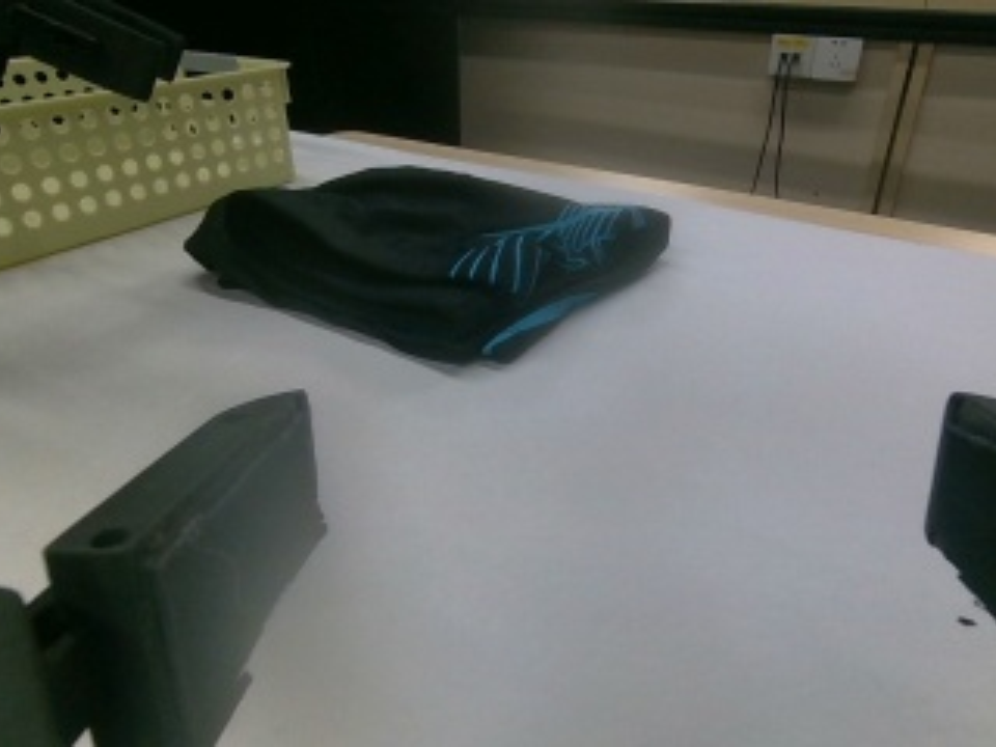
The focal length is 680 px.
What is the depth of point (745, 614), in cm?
17.9
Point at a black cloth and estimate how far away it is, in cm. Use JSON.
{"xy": [443, 259], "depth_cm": 30.1}
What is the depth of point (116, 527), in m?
0.062
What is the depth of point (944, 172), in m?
1.334
